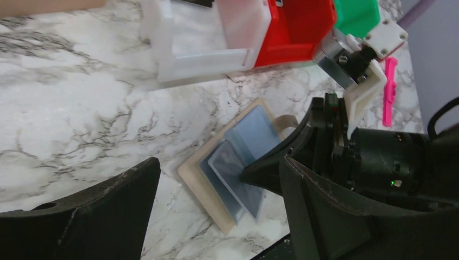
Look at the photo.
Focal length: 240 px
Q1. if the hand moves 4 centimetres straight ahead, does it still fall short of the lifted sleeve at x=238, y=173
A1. Yes.

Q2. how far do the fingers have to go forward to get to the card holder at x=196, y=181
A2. 4.7 centimetres.

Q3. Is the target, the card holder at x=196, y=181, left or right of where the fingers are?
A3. Left.

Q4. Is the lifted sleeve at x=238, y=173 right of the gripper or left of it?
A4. Right.

